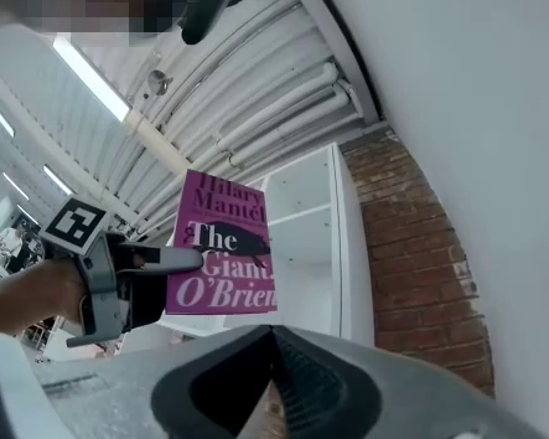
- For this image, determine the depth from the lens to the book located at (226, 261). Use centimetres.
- 26.7 centimetres
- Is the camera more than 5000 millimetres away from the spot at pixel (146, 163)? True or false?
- false
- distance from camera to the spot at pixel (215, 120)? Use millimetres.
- 1680 millimetres
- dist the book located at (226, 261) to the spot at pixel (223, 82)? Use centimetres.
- 172.8 centimetres
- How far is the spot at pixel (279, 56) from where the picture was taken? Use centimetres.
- 120.2 centimetres
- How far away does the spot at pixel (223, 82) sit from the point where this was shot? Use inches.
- 55.1 inches
